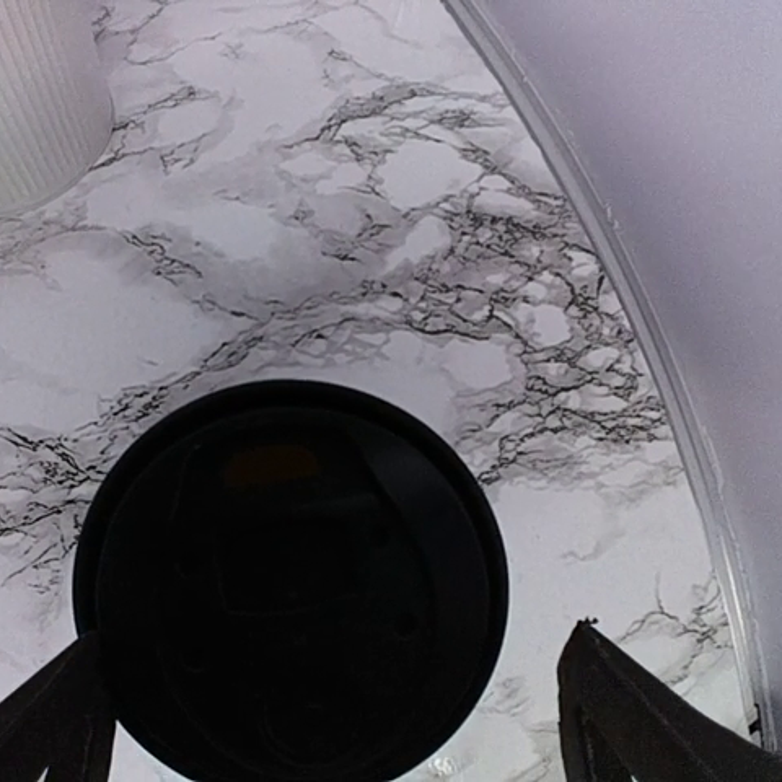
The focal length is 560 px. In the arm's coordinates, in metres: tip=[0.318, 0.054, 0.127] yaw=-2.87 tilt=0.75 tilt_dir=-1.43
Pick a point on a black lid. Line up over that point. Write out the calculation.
Black lid: at (292, 571)
Where the gripper would land: (337, 671)
Gap right in the image: about -0.008 m
Gap up in the image: about 0.020 m
Image right, in the arm's axes = (cos(yaw), sin(yaw)) = (cos(-2.87), sin(-2.87)) = (-0.963, -0.268)
Image up, in the arm's axes = (-sin(yaw), cos(yaw)) = (0.268, -0.963)
Move = gap right * image right + gap up * image up = -0.008 * (-0.963, -0.268) + 0.020 * (0.268, -0.963) = (0.013, -0.017) m
Goal = tip + move = (0.318, 0.054) + (0.013, -0.017) = (0.331, 0.037) m
Distance to move = sqrt(0.013^2 + (-0.017)^2) = 0.021 m
Lined up already (within 0.02 m)? 0.021 >= 0.02, so no
